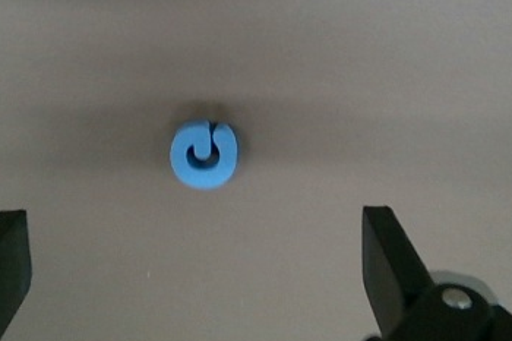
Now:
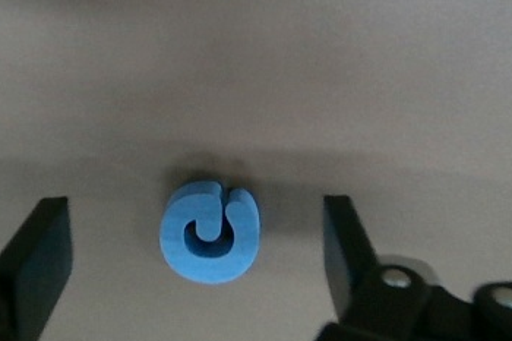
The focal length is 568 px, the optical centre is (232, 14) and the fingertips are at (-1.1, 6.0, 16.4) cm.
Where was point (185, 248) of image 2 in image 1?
[187, 164]
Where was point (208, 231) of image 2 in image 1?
[202, 152]
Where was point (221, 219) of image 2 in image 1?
[210, 143]
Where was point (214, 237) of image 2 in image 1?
[206, 156]
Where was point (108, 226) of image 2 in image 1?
[131, 148]
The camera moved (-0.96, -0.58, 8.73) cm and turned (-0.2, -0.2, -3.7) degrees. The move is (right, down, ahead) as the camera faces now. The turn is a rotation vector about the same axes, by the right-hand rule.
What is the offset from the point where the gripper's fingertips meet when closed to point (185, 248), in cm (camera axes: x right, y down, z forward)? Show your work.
Same point in image 1: (187, 164)
Lens distortion: small
With the camera's turn undone = (187, 164) rotated by (0.2, 0.2, 3.7) degrees = (180, 159)
Shift in y = 159 − 248 = -89 px
Pixels from centre = 159 − 14 = 145 px
Depth = (focal length × move down − pixels from centre × move ahead) / shift = (568 × (-0.58) − 145 × 8.73) / (-89) = (-329.44 − 1265.85) / (-89) = -1595.29 / (-89) = 17.9 cm
Right of the camera = (x − centre x) × depth / focal length = (185 − 232) × 17.9 / 568 = -1.5 cm
Down from the camera = (y − centre y) × depth / focal length = (248 − 14) × 17.9 / 568 = 7.4 cm
Offset = (right, down, depth) − fingertips = (-1.5, 7.4, 17.9) − (-1.1, 6.0, 16.4) = (-0.4, 1.4, 1.5) cm
Would closing now pinch that exact spot? maybe
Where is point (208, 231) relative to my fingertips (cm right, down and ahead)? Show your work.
Same point in image 1: (202, 152)
Lens distortion: small
With the camera's turn undone = (202, 152) rotated by (0.2, 0.2, 3.7) degrees = (195, 148)
Shift in y = 148 − 231 = -83 px
Pixels from centre = 148 − 14 = 134 px
Depth = (focal length × move down − pixels from centre × move ahead) / shift = (568 × (-0.58) − 134 × 8.73) / (-83) = (-329.44 − 1169.82) / (-83) = -1499.26 / (-83) = 18.1 cm
Right of the camera = (x − centre x) × depth / focal length = (208 − 232) × 18.1 / 568 = -0.8 cm
Down from the camera = (y − centre y) × depth / focal length = (231 − 14) × 18.1 / 568 = 6.9 cm
Offset = (right, down, depth) − fingertips = (-0.8, 6.9, 18.1) − (-1.1, 6.0, 16.4) = (0.3, 0.9, 1.7) cm
Would closing now pinch that exact spot? no
